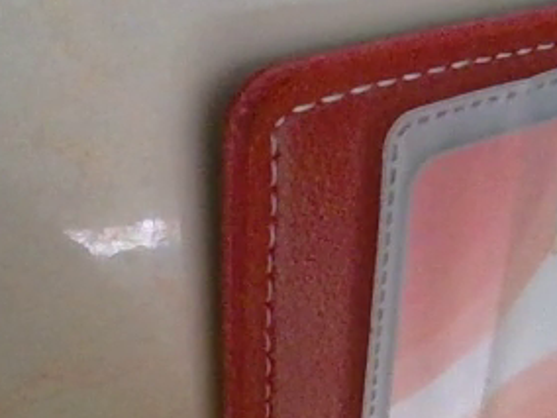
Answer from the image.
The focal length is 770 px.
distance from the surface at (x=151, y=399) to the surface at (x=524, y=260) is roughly 4.2 centimeters
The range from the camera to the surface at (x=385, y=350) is 7.7 centimeters.
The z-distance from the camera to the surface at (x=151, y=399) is 7.0 centimeters.
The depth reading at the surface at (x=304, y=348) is 7.2 centimeters.
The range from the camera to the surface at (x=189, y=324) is 7.0 centimeters.
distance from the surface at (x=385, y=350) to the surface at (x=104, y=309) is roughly 2.9 centimeters
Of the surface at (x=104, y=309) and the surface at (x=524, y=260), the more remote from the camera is the surface at (x=524, y=260).
